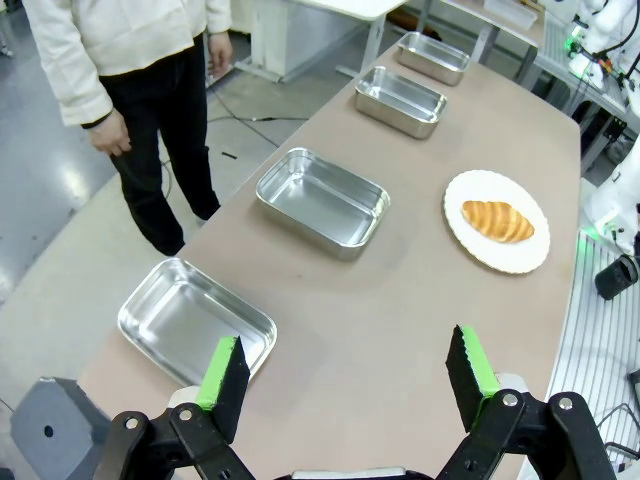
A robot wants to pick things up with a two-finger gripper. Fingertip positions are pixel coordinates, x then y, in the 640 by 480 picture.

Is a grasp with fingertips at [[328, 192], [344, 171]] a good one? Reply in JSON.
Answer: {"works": true}

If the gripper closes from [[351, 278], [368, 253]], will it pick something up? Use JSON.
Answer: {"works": false, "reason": "slips"}

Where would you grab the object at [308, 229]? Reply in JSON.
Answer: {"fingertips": [[294, 247], [312, 223]]}

